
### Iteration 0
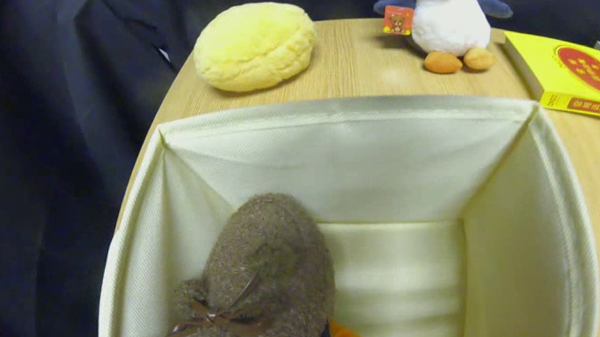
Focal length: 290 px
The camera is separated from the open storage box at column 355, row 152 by 15.7 centimetres.
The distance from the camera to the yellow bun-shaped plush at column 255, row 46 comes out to 31.6 centimetres.
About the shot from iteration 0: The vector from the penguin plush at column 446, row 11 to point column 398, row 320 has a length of 40.9 centimetres.

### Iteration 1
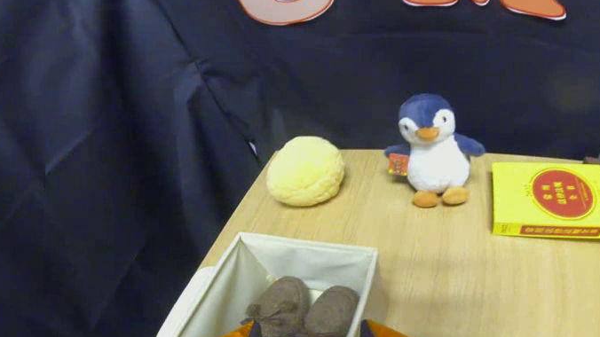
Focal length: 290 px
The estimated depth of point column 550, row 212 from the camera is 35.6 centimetres.
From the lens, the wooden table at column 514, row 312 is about 29.2 centimetres away.
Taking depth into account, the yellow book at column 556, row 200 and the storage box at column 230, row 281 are 56.4 centimetres apart.
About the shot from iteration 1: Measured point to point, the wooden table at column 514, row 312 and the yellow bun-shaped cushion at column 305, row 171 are 47.0 centimetres apart.
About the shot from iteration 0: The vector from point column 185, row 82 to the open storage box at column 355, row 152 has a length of 42.9 centimetres.
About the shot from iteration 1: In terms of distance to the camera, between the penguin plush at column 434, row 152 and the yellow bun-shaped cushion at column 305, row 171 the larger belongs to the yellow bun-shaped cushion.
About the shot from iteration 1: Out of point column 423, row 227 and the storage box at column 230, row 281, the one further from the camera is point column 423, row 227.
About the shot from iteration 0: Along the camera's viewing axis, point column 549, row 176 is 9.7 centimetres out.
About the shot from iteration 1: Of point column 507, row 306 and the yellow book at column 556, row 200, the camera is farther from the yellow book at column 556, row 200.
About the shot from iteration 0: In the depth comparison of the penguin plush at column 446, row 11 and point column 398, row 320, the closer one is point column 398, row 320.
